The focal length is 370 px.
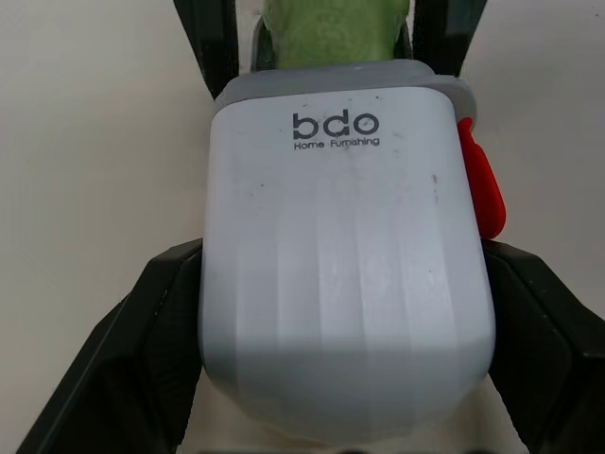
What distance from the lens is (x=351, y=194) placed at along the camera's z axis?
0.242 ft

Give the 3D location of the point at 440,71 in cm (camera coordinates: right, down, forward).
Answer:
(3.8, -4.3, 10.2)

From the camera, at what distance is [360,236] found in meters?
0.07

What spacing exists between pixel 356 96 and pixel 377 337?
5.2 cm

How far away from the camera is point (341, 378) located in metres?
0.06

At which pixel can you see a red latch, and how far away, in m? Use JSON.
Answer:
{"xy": [481, 184], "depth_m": 0.089}

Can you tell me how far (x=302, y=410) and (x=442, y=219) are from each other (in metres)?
0.04

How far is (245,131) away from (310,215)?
1.06 inches

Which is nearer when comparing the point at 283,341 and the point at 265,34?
the point at 283,341

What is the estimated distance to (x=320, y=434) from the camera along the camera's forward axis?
0.233 ft

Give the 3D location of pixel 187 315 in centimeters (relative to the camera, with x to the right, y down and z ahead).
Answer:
(-2.3, 1.8, 7.3)

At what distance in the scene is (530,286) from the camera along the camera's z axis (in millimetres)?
67

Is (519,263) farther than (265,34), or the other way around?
(265,34)

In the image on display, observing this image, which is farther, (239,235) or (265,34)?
(265,34)

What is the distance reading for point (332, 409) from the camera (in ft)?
0.21

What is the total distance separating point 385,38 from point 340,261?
66mm

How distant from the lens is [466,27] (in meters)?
0.10

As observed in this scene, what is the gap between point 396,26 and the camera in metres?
0.10
